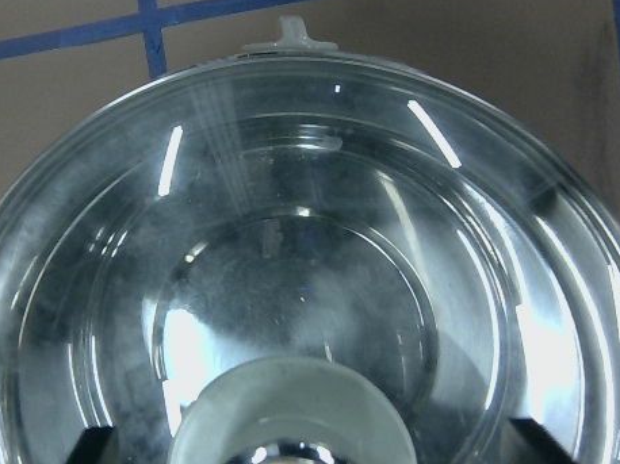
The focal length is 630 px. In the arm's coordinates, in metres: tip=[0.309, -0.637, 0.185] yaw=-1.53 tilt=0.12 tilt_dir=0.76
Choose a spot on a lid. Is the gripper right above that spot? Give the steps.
Lid: at (506, 294)
Spot straight below the gripper: (309, 332)
Gap right in the image ≈ 0.079 m
Gap up in the image ≈ 0.022 m
Image right, in the arm's axes = (cos(yaw), sin(yaw)) = (cos(-1.53), sin(-1.53)) = (0.041, -0.999)
Image up, in the arm's axes = (-sin(yaw), cos(yaw)) = (0.999, 0.041)
Move = gap right · image right + gap up · image up = 0.079 · (0.041, -0.999) + 0.022 · (0.999, 0.041) = (0.025, -0.078) m
Goal = tip + move = (0.309, -0.637) + (0.025, -0.078) = (0.334, -0.715) m
Distance to move = √(0.025² + (-0.078)²) = 0.082 m
Lined up (within 0.02 m)? 0.082 ≥ 0.02, so no
